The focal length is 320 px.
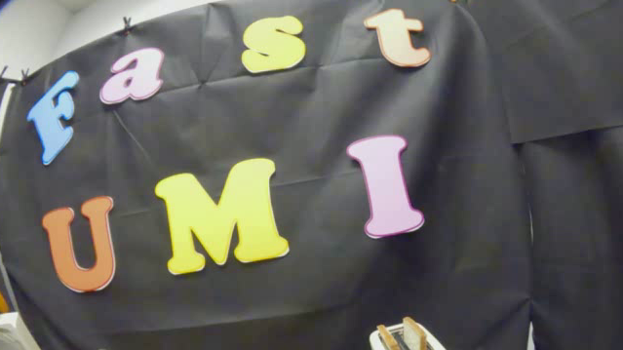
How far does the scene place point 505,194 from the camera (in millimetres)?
839

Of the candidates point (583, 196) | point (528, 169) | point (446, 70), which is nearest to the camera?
point (583, 196)

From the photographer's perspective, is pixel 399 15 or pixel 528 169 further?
pixel 399 15

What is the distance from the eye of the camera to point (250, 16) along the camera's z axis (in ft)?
3.32

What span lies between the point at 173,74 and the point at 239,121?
13.34 inches

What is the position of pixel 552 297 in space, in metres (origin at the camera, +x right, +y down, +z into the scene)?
(0.732, 0.391, 0.677)

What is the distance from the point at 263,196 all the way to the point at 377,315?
1.664 ft

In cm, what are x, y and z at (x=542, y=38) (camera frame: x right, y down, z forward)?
(66.1, -54.6, 69.3)

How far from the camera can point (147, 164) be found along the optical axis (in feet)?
2.91

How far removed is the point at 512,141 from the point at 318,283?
79.5 cm

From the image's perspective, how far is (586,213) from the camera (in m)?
0.59

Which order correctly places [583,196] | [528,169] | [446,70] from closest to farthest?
[583,196] → [528,169] → [446,70]

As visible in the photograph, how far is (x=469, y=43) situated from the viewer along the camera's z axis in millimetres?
954

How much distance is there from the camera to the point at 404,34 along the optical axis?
1.00 metres

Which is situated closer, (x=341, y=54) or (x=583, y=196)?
(x=583, y=196)

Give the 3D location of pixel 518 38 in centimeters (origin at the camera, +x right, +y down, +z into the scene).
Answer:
(63.7, -57.6, 79.3)

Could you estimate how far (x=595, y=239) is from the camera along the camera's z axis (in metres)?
0.56

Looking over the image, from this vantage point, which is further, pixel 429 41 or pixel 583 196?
pixel 429 41

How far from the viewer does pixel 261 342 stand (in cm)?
76.3

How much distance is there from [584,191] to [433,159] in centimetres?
46.4

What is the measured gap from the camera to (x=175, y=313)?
781 millimetres

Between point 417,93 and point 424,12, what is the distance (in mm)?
461

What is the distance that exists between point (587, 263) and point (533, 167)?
14.82 inches
